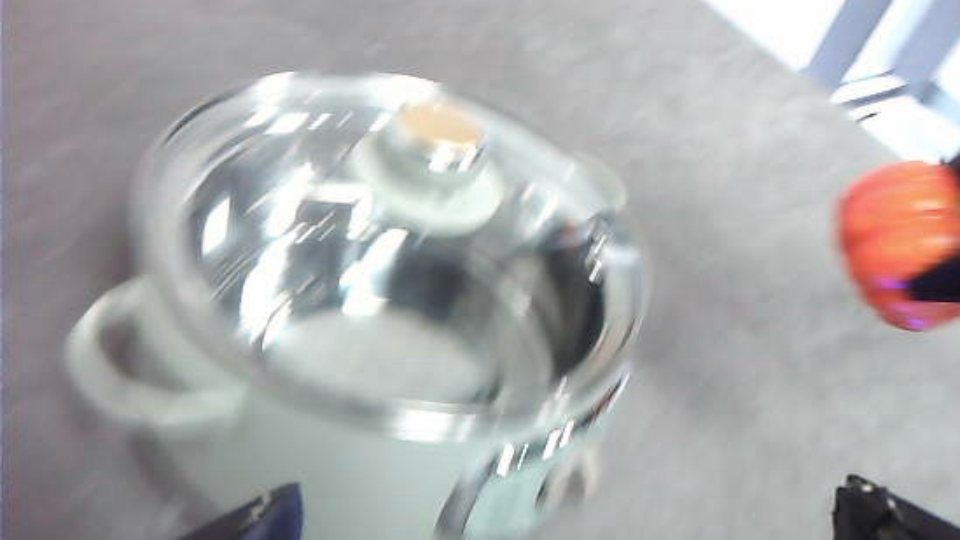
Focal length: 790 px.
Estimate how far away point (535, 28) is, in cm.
90.1
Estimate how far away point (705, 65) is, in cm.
98.3
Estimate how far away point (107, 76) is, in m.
0.605
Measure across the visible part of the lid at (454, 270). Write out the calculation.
Physical size ≈ 23.6 cm
Edges: (144, 166), (633, 331)
Size in pixels = √((633 − 144)² + (331 − 166)²) = 516 px
